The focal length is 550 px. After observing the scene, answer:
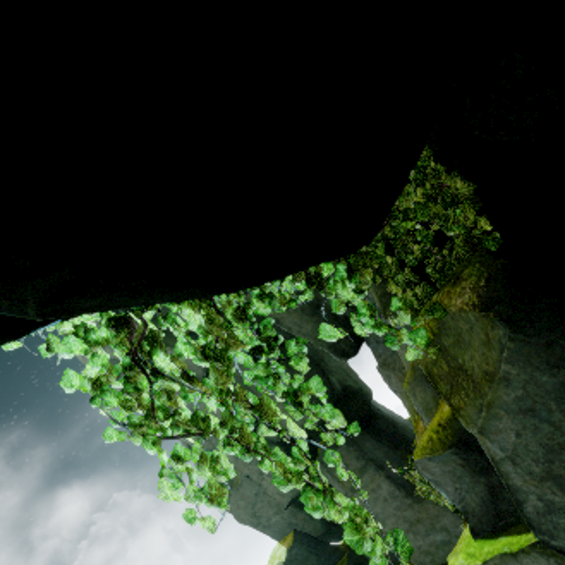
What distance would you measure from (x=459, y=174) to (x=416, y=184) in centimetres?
54

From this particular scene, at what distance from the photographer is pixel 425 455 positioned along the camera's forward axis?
539cm

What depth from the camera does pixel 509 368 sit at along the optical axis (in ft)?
13.8

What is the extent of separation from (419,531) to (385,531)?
3.57ft

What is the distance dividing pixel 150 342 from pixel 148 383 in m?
0.34

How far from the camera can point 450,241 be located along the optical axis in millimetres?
5633

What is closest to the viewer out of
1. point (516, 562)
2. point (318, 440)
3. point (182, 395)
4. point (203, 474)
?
point (203, 474)

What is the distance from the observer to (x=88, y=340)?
12.4ft

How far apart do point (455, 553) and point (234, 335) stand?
3714 mm

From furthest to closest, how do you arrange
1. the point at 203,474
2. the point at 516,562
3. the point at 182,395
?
the point at 516,562 > the point at 182,395 > the point at 203,474

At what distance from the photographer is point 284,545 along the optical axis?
19.0 meters

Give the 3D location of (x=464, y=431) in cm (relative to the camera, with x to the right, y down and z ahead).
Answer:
(179, 147, 512)

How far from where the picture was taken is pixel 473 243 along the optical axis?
5.53m

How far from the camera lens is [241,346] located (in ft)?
14.3

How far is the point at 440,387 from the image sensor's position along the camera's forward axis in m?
4.98

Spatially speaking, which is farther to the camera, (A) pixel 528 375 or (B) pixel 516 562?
(B) pixel 516 562

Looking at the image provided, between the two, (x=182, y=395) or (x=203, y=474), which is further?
(x=182, y=395)

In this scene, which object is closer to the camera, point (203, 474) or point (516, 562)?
point (203, 474)

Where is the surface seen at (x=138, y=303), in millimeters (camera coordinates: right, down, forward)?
(-554, 93, 2187)

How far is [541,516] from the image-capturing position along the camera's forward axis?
4.29 m

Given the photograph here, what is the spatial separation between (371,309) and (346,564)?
1565cm

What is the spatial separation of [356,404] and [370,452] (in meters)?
1.77

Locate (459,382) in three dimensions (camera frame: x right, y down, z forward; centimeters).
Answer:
(159, 90, 478)
